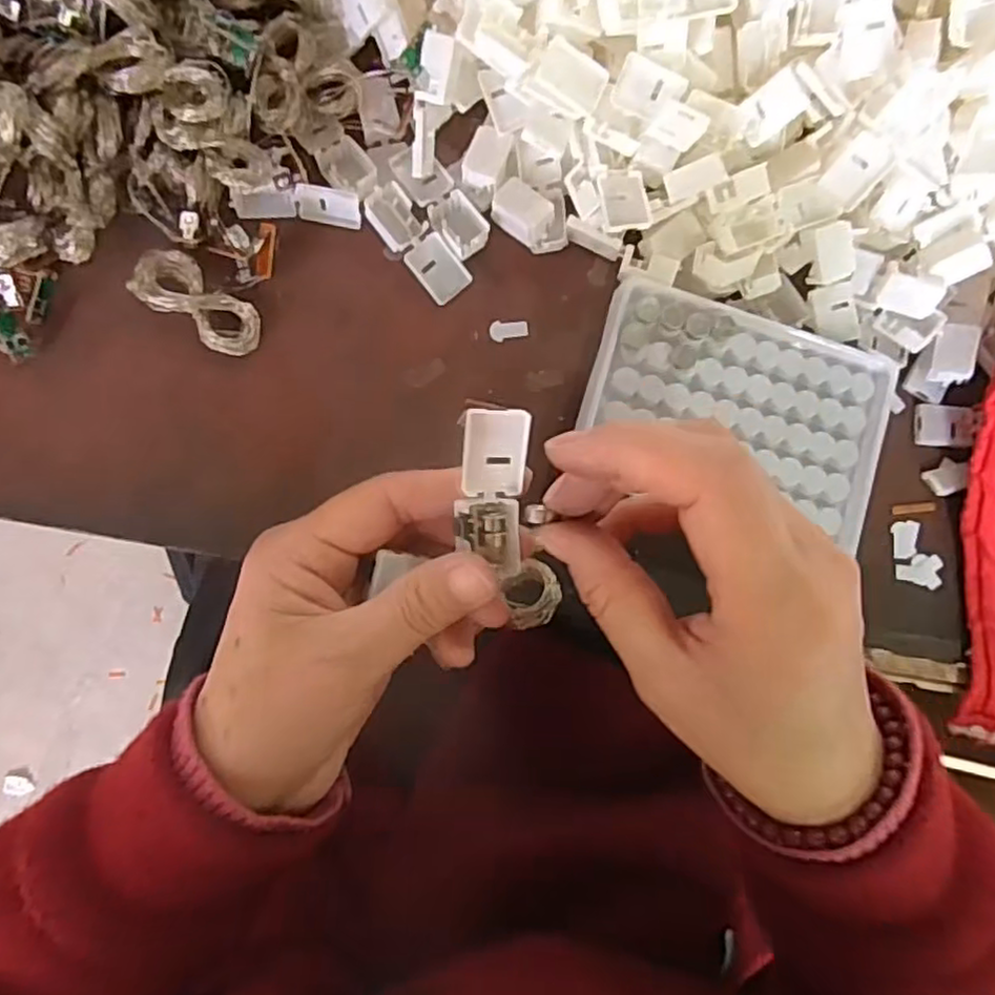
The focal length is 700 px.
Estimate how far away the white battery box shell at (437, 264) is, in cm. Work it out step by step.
Edges: (416, 242), (458, 295)
True size: about 3.1 cm
Size in the image = sqrt((458 - 416)^2 + (295 - 242)^2) = 68 px
Distance = focal length * true size / size in the image = 700 * 3.1 / 68 = 31.9 cm
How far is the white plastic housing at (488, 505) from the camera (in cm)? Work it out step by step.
Edges: (507, 409), (499, 580)
True size: about 5.4 cm
Size in the image = sqrt((507 - 499)^2 + (580 - 409)^2) = 171 px
Distance = focal length * true size / size in the image = 700 * 5.4 / 171 = 22.1 cm
